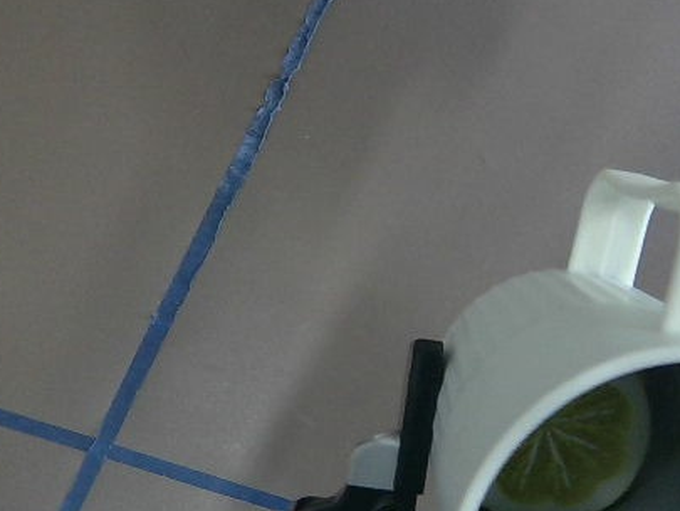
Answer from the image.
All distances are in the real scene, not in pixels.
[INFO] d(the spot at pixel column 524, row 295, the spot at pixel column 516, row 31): 7 in.
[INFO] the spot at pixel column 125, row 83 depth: 14 in.
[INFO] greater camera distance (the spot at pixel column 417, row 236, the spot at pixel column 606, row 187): The spot at pixel column 417, row 236.
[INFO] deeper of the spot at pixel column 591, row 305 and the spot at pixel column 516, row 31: The spot at pixel column 516, row 31.
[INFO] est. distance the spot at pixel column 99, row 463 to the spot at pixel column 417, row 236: 8 in.
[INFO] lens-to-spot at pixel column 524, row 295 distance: 9 in.
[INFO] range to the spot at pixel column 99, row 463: 17 in.
